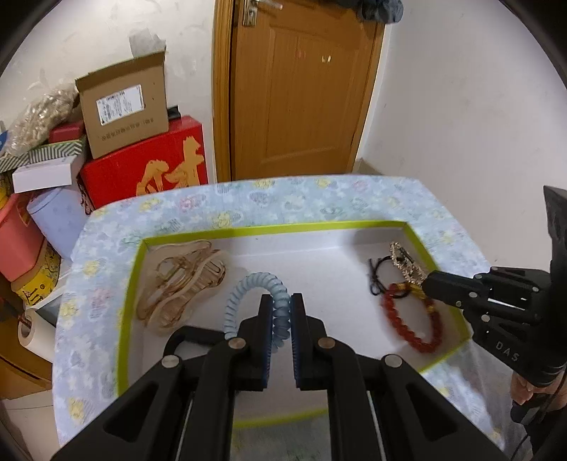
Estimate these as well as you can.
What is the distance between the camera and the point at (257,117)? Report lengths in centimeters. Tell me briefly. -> The point at (257,117) has a depth from the camera of 76.1cm.
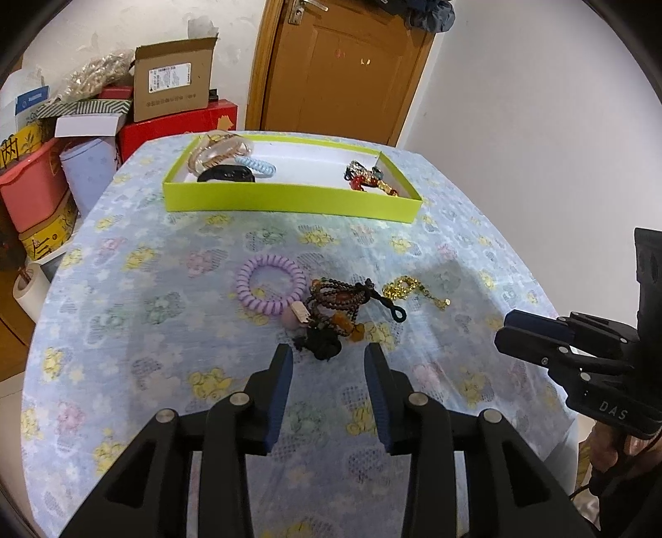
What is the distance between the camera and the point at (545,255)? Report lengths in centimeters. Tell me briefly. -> The point at (545,255) has a depth from the camera of 88.5cm.
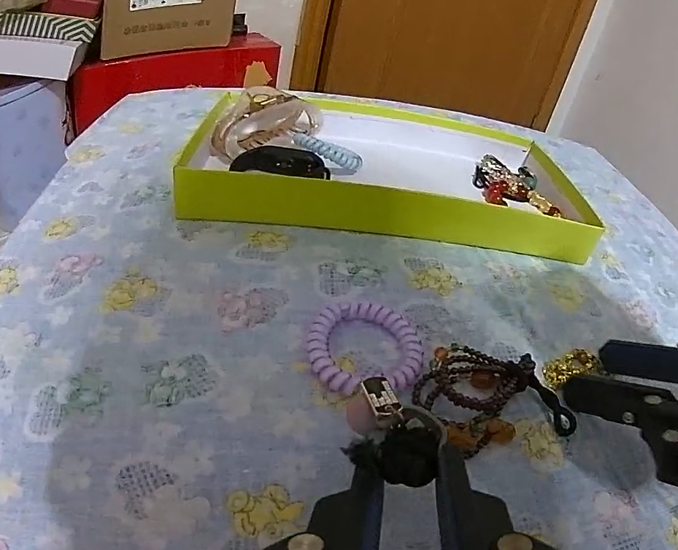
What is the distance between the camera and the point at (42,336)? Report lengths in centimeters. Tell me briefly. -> The point at (42,336) has a depth from the camera of 17.7cm.
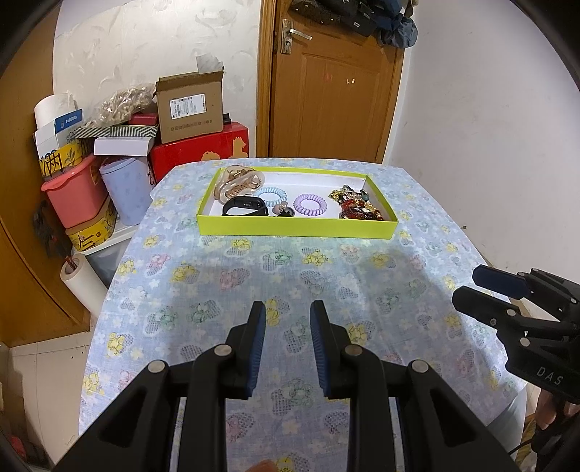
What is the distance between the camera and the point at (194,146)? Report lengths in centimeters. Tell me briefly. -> The point at (194,146) has a depth from the camera of 72.2cm.
